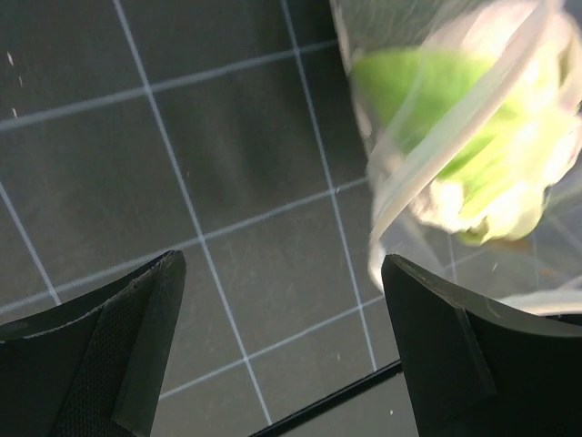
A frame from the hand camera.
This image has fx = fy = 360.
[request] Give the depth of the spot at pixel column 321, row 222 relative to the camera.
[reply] 29.3 cm or so.
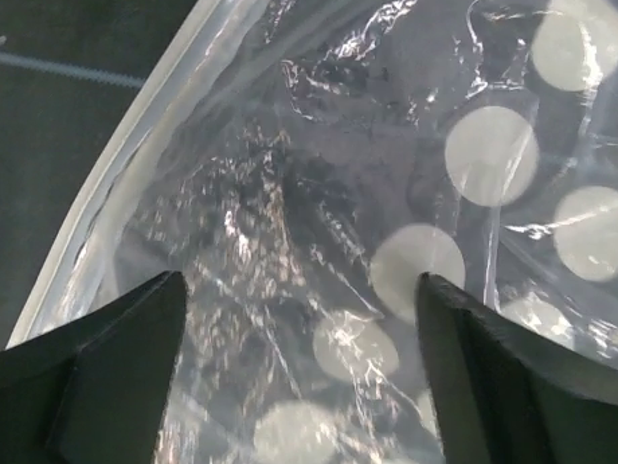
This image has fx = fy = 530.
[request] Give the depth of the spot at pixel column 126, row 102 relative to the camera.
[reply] 16.7 cm or so.
